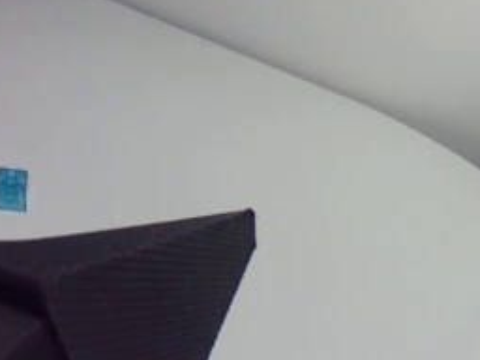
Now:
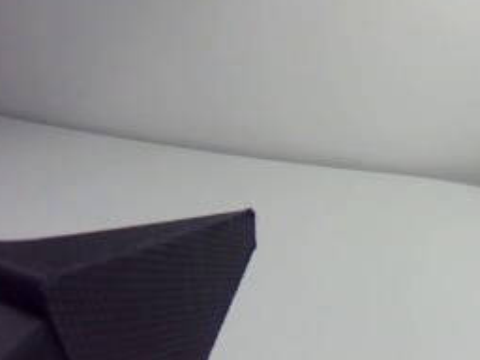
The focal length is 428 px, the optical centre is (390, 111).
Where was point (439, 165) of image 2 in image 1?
[402, 101]
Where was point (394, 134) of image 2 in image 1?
[369, 59]
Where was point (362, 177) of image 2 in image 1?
[328, 92]
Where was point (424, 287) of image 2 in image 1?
[359, 216]
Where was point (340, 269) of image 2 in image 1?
[288, 178]
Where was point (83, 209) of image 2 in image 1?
[61, 67]
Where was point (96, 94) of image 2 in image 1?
out of view
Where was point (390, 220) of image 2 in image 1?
[344, 142]
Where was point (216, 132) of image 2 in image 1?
[202, 13]
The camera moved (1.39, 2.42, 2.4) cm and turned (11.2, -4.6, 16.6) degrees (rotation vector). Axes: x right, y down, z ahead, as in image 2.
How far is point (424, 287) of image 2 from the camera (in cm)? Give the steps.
Match in image 1: (359, 216)
Lens distortion: too large to triangulate
Depth ≈ 42.3 cm
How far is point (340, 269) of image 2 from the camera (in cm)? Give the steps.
Match in image 1: (288, 178)
Lens distortion: too large to triangulate
Depth ≈ 43.9 cm
